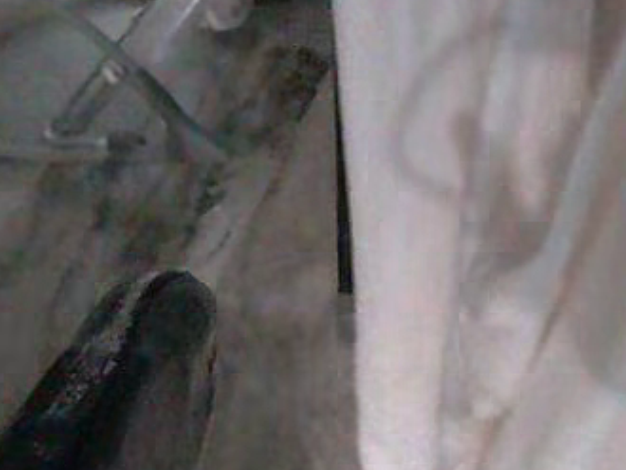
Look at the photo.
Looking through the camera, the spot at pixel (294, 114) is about 108.7 cm away.
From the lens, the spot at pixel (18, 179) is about 105.2 cm away.
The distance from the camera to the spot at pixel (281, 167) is 102.6 cm.
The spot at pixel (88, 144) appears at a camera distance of 107.3 cm.
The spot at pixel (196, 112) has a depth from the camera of 110.4 cm.
